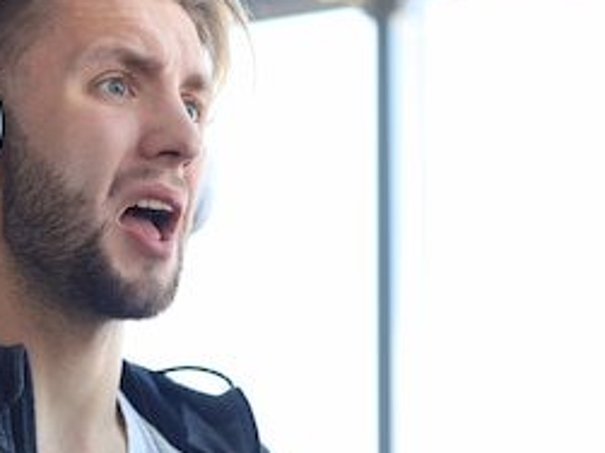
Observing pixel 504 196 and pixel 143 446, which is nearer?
pixel 143 446

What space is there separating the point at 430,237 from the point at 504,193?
0.17 metres

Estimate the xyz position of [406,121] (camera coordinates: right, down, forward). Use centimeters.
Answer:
(21, -21, 413)

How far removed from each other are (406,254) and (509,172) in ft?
0.88

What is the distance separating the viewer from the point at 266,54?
4.43 metres

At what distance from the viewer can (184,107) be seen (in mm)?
1992

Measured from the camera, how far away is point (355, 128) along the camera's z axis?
418 centimetres

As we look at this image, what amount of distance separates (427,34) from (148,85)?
7.68 feet

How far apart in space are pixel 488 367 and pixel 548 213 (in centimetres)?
32

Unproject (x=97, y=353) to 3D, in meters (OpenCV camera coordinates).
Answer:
(-0.19, 0.12, 1.91)

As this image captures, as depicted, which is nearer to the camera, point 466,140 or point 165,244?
point 165,244

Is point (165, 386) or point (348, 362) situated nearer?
point (165, 386)

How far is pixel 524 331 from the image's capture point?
398 cm

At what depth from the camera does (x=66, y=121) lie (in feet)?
6.37

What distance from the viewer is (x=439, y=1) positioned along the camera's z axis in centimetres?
435

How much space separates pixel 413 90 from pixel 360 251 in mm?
349

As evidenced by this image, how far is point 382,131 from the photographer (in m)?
4.08

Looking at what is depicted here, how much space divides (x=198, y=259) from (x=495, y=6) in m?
0.82

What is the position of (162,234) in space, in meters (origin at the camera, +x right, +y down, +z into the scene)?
(-0.13, 0.01, 1.95)

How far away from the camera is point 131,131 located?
1940 mm

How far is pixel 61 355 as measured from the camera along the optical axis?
6.23 feet
